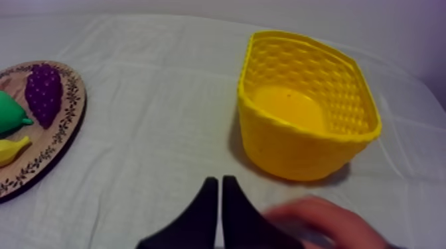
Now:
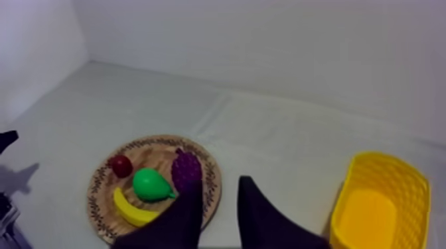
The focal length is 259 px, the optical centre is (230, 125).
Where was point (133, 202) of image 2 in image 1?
out of view
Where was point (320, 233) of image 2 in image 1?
[225, 138]
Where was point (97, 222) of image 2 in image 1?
out of view
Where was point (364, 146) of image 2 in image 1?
hidden
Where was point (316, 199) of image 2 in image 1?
[211, 100]
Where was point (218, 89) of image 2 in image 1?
[89, 16]
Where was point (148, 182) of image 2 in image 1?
out of view
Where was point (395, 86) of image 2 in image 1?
out of view
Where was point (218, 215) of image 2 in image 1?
[83, 134]
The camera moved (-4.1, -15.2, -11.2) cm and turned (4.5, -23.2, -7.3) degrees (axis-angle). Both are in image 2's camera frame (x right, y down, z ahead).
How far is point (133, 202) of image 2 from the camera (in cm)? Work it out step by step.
Same point in image 1: out of view, so can't triangulate
Depth ≈ 49.7 cm
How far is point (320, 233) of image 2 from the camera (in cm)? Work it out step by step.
Same point in image 1: (225, 138)
Lens distortion: too large to triangulate
Depth ≈ 43.6 cm
